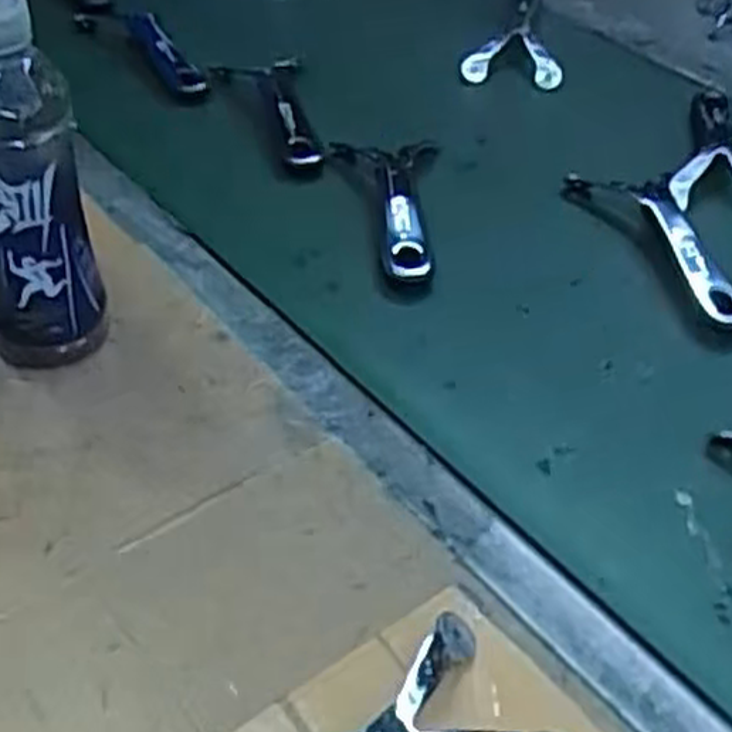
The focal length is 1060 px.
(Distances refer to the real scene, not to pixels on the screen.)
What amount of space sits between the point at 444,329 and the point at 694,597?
0.23 meters

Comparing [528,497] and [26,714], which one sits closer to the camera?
[26,714]

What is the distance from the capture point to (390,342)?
0.67 m

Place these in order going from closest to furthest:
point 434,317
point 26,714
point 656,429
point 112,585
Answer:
point 26,714 < point 112,585 < point 656,429 < point 434,317

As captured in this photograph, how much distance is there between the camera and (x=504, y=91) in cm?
96.6

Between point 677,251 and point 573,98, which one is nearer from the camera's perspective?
point 677,251

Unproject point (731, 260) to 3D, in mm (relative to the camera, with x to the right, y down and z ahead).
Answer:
(253, -73, 716)

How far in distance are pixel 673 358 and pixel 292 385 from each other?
0.23 meters

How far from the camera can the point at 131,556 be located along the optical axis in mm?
549

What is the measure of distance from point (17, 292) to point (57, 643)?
21.2 centimetres

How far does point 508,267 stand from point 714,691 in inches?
12.98

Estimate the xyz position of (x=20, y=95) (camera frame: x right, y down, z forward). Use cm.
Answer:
(-18.3, -14.4, 56.5)

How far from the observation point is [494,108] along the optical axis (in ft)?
3.20

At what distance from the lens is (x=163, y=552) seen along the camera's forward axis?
55.2 cm

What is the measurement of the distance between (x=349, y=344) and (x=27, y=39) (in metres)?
0.26

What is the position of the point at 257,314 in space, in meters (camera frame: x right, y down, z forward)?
(-0.071, -0.035, 0.698)

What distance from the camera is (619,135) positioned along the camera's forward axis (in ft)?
3.30

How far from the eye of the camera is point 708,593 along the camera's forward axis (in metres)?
0.52

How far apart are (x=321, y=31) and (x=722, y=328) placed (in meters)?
0.77

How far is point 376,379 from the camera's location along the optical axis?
2.106 feet

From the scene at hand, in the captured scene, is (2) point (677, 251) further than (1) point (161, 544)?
Yes

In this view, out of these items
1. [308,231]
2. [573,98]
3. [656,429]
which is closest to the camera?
[656,429]

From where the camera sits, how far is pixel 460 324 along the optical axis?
0.67 meters
